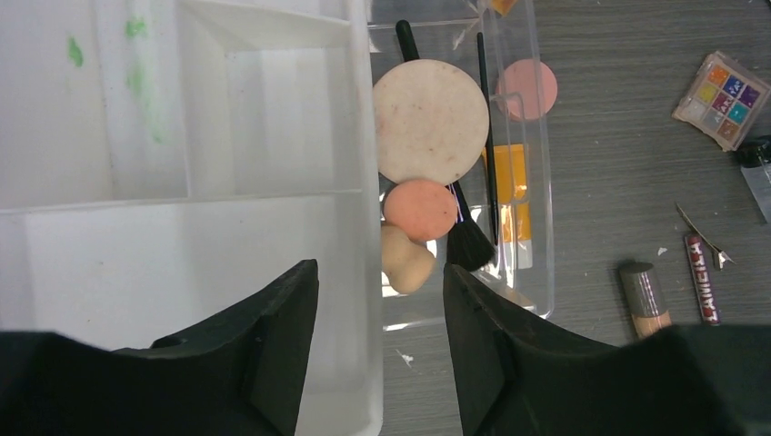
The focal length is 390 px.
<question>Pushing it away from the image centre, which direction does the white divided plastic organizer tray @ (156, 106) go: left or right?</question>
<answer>left</answer>
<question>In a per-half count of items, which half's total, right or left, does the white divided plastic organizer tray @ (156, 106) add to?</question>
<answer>left</answer>
